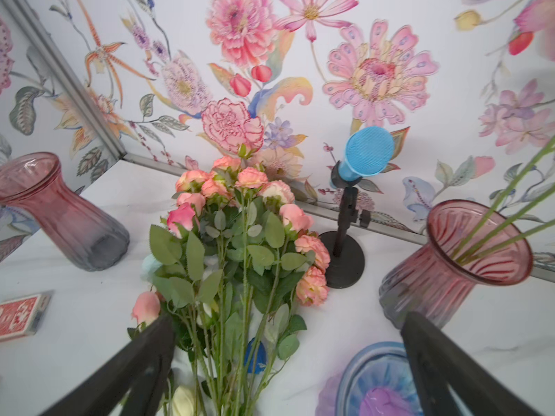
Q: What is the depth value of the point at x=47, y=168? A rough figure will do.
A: 37 centimeters
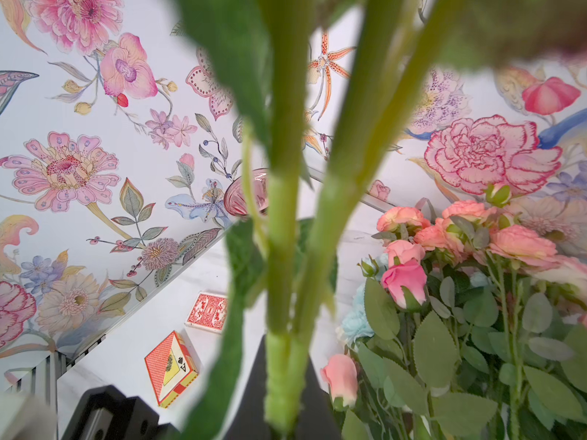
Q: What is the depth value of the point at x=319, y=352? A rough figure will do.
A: 41 centimeters
